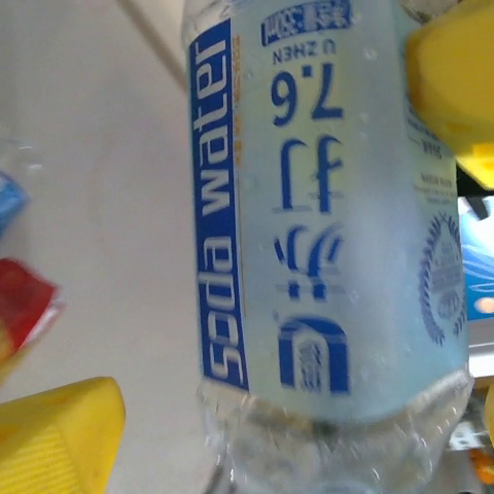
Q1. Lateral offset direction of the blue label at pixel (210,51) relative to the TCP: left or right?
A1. left

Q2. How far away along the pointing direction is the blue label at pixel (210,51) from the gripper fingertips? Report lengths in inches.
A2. 1.4

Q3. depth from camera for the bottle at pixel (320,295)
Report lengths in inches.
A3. 3.3

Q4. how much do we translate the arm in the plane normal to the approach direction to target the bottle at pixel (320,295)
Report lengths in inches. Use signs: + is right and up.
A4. [0.1, 1.0]

